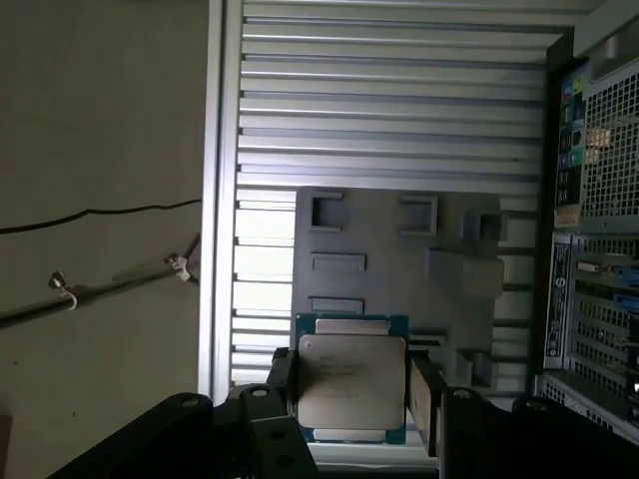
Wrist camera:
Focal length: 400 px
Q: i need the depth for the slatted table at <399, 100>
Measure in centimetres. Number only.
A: 42
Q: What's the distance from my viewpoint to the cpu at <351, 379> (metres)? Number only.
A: 0.16
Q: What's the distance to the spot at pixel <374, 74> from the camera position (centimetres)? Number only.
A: 42
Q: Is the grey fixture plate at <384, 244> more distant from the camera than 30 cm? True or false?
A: True.
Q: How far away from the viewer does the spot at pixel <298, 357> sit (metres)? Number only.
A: 0.16
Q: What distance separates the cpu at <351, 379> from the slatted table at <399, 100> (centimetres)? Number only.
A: 35
